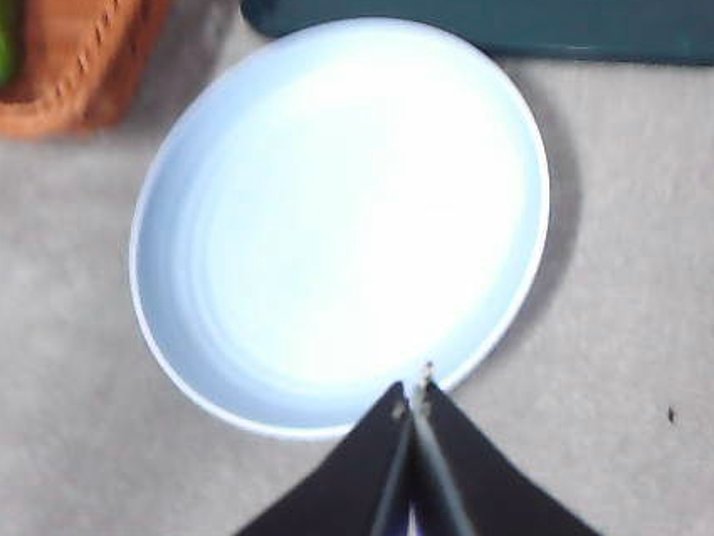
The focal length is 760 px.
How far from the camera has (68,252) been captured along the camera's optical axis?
1.366ft

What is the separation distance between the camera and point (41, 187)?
17.26 inches

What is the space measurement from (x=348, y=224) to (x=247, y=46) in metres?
0.13

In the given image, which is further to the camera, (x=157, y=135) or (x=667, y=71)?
(x=157, y=135)

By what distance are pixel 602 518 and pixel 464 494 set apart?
0.22m

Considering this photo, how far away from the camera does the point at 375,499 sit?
9.0cm

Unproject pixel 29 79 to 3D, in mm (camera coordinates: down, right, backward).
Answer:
(-111, -191, -460)

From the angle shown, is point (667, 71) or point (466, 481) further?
point (667, 71)

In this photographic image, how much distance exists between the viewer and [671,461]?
0.28 metres

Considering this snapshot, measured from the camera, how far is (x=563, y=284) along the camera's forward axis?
315 millimetres

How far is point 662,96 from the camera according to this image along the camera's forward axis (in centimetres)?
32.5

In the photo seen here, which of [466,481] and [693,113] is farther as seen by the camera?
[693,113]

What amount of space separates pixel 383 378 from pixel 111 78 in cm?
21.0

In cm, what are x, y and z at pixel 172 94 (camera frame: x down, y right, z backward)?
(-9.6, -10.2, -42.7)

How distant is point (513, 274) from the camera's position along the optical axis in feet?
1.06

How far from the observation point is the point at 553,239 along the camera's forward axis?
32.3cm

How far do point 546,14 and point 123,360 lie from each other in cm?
26.5

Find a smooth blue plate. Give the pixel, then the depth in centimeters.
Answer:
(335,225), 36.3 centimeters
